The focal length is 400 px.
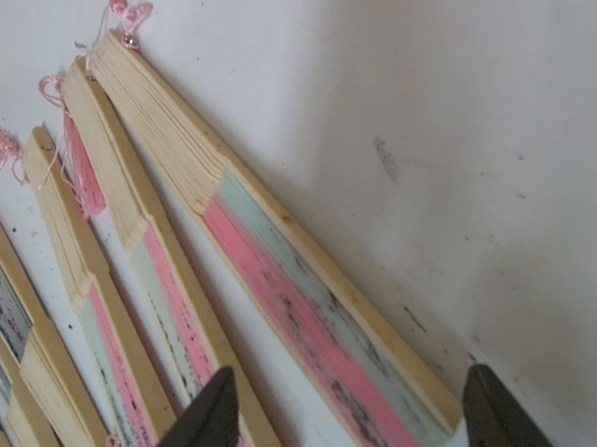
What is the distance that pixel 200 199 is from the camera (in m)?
0.158

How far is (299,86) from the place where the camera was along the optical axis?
0.135 metres

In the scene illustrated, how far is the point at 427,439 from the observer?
0.103 metres

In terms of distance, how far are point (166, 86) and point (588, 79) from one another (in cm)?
15.5

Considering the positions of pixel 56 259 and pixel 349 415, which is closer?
pixel 349 415

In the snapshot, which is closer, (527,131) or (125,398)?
(527,131)

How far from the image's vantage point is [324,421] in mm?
141

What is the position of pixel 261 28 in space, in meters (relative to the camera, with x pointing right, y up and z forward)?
(-0.013, 0.068, 0.143)

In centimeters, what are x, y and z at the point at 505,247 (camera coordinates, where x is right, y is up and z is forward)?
(5.5, -0.6, 10.1)

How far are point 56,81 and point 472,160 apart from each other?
0.776 ft

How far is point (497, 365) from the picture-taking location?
106 mm

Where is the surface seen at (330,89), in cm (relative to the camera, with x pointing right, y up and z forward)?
(1.1, 4.2, 12.7)

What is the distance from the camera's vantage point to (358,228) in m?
0.127

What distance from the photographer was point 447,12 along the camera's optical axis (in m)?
0.101

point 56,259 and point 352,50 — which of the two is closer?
point 352,50

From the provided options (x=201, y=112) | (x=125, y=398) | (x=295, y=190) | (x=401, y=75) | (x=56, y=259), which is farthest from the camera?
(x=56, y=259)

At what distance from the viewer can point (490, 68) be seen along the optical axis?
3.80 inches

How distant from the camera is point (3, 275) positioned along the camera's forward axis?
0.928 feet

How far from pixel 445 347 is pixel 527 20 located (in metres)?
0.085

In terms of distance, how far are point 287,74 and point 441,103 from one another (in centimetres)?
5.7

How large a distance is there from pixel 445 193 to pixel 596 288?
0.041 meters

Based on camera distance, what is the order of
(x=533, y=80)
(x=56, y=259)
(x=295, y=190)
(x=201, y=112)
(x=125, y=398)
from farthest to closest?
1. (x=56, y=259)
2. (x=125, y=398)
3. (x=201, y=112)
4. (x=295, y=190)
5. (x=533, y=80)

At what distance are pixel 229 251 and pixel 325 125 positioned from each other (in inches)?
2.17
